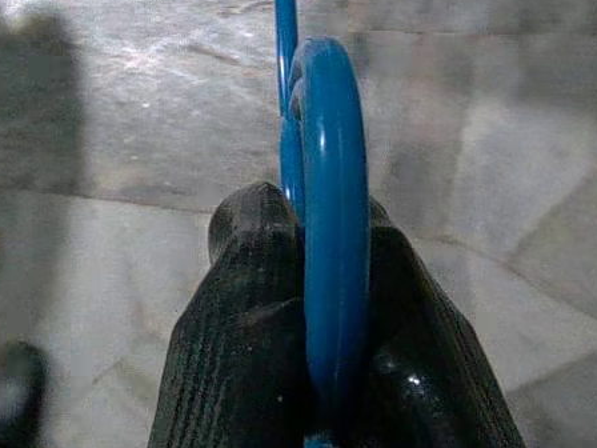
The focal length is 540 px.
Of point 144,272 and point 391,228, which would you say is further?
point 144,272

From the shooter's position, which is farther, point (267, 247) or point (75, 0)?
point (75, 0)

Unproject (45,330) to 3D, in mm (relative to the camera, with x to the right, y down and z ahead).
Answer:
(-300, 126, 629)

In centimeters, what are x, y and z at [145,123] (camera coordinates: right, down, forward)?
(-19.5, -12.9, 67.6)

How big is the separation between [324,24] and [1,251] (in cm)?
49.9

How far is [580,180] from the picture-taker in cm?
66.1

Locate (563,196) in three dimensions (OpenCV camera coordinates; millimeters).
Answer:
(311, -33, 657)

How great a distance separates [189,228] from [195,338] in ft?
1.970

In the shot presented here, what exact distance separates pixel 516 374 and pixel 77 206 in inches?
21.77

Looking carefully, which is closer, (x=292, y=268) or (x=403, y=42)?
(x=292, y=268)

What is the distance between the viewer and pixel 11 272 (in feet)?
2.109

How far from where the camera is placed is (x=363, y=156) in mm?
63

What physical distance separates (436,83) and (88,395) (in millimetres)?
560

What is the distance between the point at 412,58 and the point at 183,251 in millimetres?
375

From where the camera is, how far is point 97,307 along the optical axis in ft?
2.076

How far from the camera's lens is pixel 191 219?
2.135 feet

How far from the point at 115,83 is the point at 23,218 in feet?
0.684

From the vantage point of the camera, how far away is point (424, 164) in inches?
26.12

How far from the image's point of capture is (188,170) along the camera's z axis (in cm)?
66.2

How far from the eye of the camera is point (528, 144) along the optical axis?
2.191 feet

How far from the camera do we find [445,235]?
650 mm
